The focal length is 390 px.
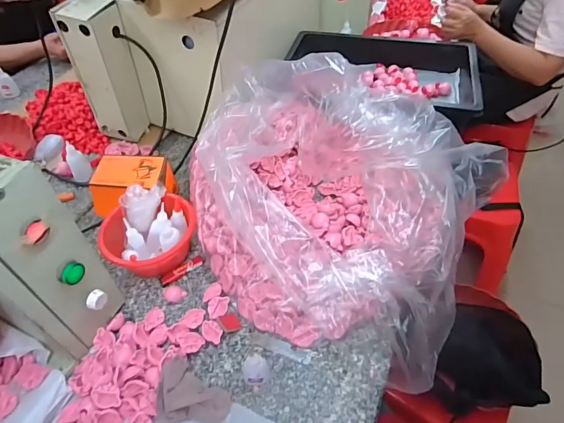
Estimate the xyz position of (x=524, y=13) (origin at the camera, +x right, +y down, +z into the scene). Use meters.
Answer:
(0.671, -0.549, 1.061)

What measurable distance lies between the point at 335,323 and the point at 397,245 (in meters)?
0.149

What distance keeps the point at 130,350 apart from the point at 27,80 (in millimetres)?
1012

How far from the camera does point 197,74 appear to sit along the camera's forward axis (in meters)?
0.763

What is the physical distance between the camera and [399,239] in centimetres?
58.6

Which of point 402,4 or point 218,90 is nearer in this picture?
point 218,90

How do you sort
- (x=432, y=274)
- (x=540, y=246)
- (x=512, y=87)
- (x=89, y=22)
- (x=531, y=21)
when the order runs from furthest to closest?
(x=540, y=246)
(x=512, y=87)
(x=531, y=21)
(x=89, y=22)
(x=432, y=274)

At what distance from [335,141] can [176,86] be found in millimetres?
357

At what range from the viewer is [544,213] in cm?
168.5

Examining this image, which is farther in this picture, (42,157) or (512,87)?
(512,87)

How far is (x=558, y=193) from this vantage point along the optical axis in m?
1.686

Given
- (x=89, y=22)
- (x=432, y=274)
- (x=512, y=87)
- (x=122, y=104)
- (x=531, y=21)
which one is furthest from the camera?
(x=512, y=87)

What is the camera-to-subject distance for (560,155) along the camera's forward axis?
5.496 ft

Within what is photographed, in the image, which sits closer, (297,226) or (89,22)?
(297,226)

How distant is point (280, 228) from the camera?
0.594 metres

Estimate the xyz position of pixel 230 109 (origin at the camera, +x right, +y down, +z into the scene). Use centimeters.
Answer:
(-9.1, -18.0, 67.8)

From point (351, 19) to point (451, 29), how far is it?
0.306 meters

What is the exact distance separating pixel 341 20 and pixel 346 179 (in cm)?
66.1

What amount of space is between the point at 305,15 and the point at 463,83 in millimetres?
519

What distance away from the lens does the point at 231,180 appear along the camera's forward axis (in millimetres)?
591

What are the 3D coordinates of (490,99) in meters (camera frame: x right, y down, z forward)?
(0.680, -0.365, 1.257)

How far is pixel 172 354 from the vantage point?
1.733 feet

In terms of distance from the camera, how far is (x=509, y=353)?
2.324ft
